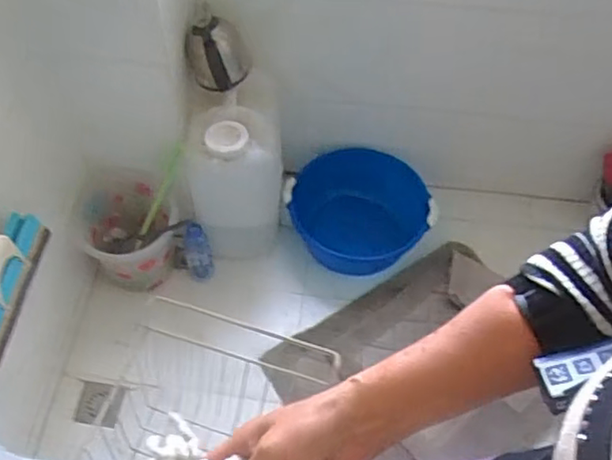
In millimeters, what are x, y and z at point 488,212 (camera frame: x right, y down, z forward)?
(499, -47, 1760)

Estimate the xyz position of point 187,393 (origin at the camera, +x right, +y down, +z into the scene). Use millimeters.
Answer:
(-276, 380, 1422)

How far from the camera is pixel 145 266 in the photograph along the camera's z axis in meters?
1.488

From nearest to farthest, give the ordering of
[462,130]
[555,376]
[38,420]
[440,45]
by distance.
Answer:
[555,376], [38,420], [440,45], [462,130]

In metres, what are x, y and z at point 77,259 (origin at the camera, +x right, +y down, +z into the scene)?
(-0.563, 0.072, 1.486)

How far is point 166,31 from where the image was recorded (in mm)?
1292

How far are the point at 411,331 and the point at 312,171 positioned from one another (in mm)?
491

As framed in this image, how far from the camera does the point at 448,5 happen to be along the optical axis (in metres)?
1.409

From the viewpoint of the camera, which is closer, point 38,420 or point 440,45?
point 38,420

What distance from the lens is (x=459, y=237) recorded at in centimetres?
171.3

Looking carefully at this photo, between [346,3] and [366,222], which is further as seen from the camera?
[366,222]

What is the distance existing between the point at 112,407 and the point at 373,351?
63.7 cm

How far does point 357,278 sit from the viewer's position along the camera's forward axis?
1627mm

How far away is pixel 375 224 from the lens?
1.680 metres

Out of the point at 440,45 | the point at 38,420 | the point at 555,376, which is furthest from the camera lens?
the point at 440,45

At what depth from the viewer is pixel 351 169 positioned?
1715mm

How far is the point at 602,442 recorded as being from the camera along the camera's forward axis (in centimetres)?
28.8

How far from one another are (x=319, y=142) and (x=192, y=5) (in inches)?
20.99

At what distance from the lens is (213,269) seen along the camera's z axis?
5.243 feet

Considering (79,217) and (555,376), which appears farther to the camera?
(79,217)

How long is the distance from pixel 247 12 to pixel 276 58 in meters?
0.148

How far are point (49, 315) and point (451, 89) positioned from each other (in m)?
1.135

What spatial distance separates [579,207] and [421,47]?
65.6 centimetres
